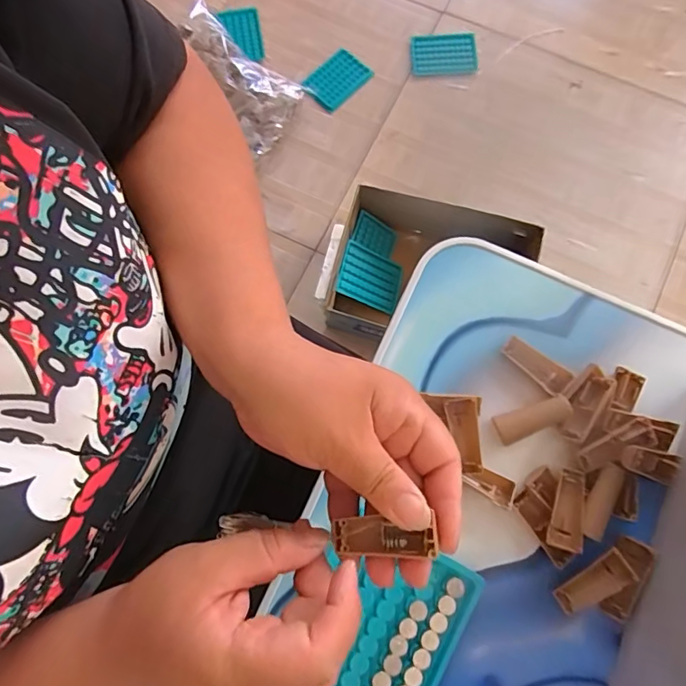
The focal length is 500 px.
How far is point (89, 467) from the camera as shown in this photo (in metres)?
0.230

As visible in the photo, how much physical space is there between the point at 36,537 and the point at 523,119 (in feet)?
3.475

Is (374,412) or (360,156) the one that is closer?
(374,412)

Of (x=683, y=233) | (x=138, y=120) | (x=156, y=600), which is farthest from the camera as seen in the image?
(x=683, y=233)

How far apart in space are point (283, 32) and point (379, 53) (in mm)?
204

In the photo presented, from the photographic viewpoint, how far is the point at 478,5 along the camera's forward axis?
41.28 inches

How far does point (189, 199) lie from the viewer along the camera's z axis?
266mm

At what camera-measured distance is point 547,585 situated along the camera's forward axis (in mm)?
335

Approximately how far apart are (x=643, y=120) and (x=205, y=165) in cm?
106.6

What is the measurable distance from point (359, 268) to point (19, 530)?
725 mm

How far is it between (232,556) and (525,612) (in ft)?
0.700

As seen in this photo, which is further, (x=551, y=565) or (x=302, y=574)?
(x=551, y=565)

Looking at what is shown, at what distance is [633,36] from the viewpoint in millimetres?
1045

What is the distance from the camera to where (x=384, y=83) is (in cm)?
100.7

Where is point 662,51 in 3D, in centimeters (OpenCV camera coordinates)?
(68.2, -62.4, 105.5)

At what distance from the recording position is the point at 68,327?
0.208m

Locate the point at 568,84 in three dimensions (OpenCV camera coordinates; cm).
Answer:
(47.0, -54.0, 102.6)

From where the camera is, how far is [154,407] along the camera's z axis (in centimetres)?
26.6

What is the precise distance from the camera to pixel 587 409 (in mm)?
344

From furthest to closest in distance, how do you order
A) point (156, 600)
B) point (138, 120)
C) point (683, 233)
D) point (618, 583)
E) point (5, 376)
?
1. point (683, 233)
2. point (618, 583)
3. point (138, 120)
4. point (156, 600)
5. point (5, 376)

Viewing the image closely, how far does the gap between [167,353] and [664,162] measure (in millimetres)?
1097

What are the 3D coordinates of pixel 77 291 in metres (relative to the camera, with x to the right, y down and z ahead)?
(-0.112, -0.022, 0.207)
